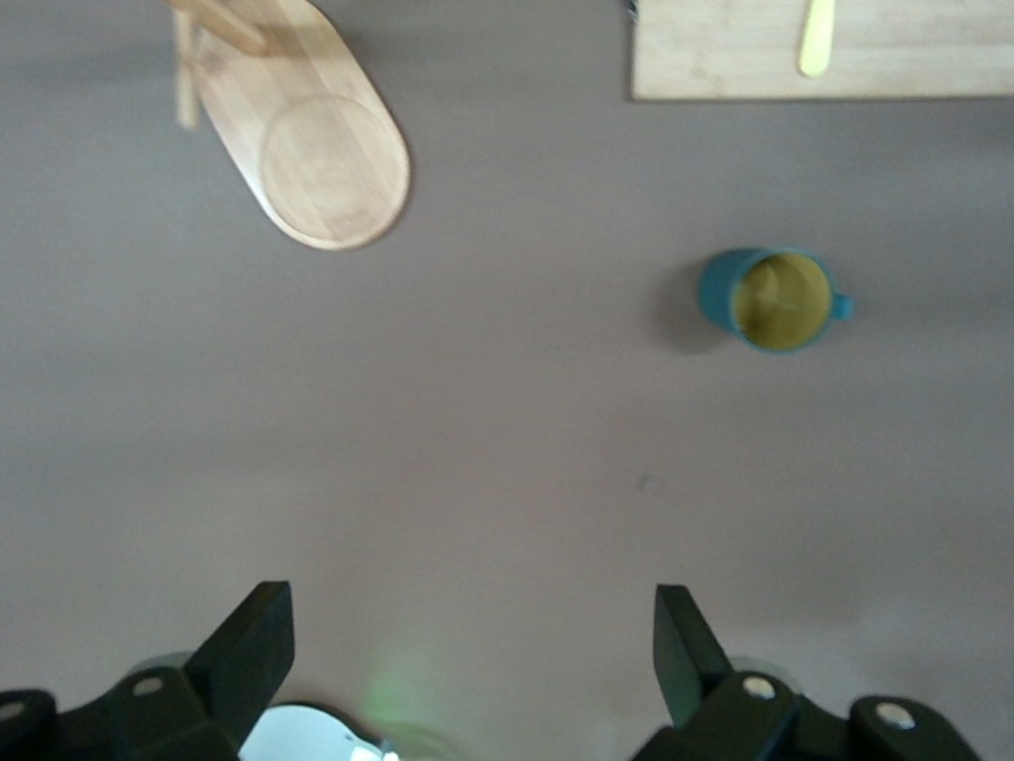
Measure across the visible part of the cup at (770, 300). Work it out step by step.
Real span: about 12.0 cm
Edge pixels: (699, 300), (851, 300)
Span in the image = 851 - 699 = 152 px
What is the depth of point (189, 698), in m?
0.101
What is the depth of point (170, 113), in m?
0.527
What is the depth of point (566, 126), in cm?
53.0
